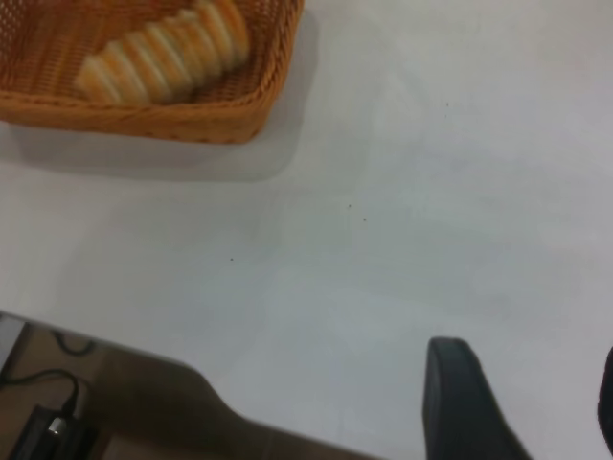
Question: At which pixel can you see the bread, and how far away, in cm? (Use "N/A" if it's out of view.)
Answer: 164,57, 46.1 cm

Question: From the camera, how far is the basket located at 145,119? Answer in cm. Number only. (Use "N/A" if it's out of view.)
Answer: 41.3

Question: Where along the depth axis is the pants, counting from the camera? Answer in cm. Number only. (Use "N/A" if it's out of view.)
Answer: N/A

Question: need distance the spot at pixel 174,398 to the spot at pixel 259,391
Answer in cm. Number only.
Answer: 85.3

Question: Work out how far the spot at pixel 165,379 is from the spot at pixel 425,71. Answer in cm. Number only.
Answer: 91.3

